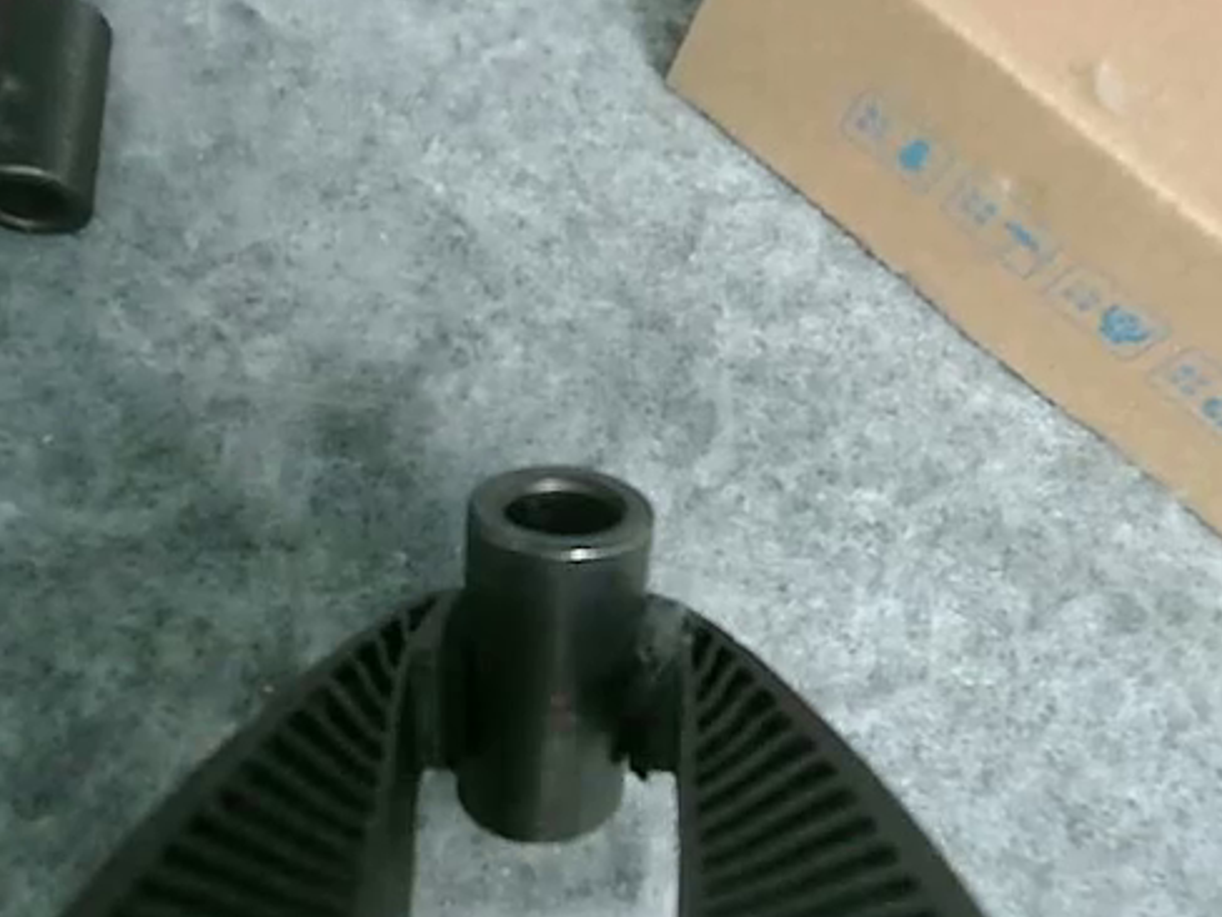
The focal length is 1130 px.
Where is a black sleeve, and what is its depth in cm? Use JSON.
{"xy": [559, 564], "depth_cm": 11.0}
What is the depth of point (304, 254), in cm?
18.1
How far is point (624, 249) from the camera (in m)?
0.198
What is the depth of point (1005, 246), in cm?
19.2
